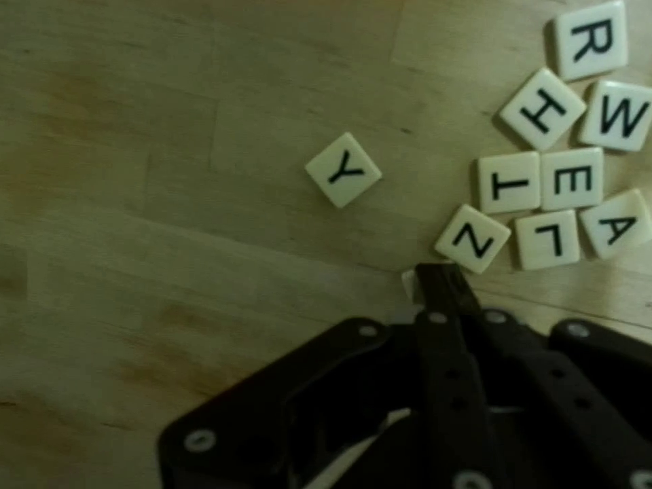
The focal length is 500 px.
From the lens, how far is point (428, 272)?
156mm

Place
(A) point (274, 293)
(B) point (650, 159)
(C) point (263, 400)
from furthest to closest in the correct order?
1. (A) point (274, 293)
2. (B) point (650, 159)
3. (C) point (263, 400)

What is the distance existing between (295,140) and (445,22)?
2.30 inches

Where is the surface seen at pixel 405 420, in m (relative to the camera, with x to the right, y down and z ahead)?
(0.015, 0.033, 0.093)

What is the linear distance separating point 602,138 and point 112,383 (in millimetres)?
202

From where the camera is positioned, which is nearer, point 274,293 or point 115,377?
point 274,293

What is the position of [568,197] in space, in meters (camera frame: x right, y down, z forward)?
(0.078, -0.015, 0.157)

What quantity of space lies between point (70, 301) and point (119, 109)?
7.9cm

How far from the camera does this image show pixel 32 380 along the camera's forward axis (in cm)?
21.2

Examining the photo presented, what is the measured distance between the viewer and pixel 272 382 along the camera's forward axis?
10.1 centimetres

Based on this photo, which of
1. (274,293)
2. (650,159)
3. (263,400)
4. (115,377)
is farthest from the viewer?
(115,377)

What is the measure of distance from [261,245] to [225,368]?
5.4cm

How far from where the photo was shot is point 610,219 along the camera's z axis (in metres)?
0.16

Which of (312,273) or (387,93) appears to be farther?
(312,273)

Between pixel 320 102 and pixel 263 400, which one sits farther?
pixel 320 102

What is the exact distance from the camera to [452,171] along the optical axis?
6.39 inches

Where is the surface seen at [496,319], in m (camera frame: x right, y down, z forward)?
(0.043, 0.019, 0.124)

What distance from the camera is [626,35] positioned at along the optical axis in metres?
0.14

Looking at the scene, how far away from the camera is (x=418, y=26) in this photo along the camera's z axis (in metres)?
0.15

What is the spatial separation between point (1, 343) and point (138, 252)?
7.6 centimetres

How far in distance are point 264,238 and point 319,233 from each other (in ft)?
0.07

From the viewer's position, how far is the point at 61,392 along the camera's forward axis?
212mm

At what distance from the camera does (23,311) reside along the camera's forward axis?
0.661 feet
